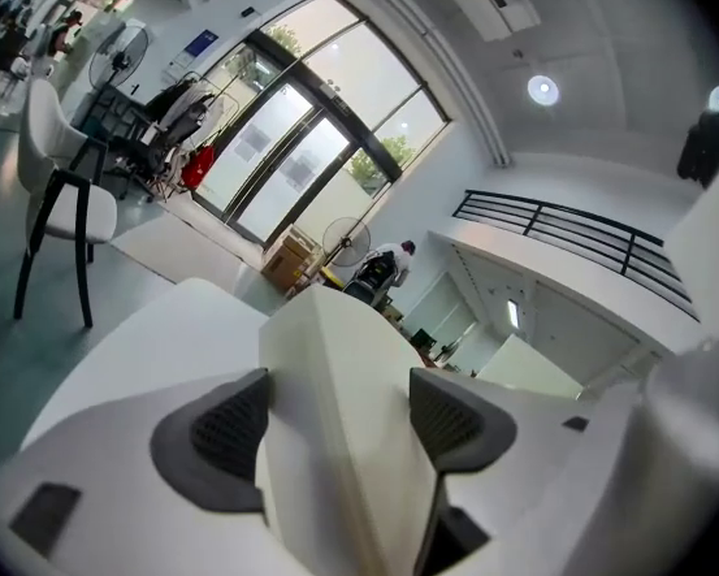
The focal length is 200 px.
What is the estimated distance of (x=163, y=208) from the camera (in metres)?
1.428

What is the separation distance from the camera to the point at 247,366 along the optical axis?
21.2 cm

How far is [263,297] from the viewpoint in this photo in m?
1.946

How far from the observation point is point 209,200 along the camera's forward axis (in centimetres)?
232.3

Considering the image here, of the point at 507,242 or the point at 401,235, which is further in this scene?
the point at 401,235

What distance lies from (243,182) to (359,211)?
201.9cm

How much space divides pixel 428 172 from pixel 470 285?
3.355m

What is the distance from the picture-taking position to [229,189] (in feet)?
7.784

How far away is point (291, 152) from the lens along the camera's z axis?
2.493 metres

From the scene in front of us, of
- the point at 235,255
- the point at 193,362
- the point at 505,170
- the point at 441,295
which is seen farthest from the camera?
the point at 441,295

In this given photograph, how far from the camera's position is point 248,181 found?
2430 millimetres

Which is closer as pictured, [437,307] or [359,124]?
[359,124]

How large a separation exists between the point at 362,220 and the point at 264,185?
1.749 meters

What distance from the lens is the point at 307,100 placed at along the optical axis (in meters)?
2.177

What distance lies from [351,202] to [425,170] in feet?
5.011

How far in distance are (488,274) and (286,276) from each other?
4009 mm

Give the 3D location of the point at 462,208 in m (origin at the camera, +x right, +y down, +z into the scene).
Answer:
(2.176, -1.620, 3.701)

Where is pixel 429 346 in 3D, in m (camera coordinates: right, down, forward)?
(1.749, 1.457, 4.709)

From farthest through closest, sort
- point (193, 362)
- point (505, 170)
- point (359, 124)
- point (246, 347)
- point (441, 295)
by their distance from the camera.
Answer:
point (441, 295)
point (505, 170)
point (359, 124)
point (246, 347)
point (193, 362)

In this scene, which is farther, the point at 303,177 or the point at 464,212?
the point at 464,212

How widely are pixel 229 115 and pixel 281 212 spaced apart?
66.64 inches

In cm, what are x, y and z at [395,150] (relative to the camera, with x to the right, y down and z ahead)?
(72.0, -251.1, 309.8)

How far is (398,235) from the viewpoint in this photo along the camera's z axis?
357.7 centimetres
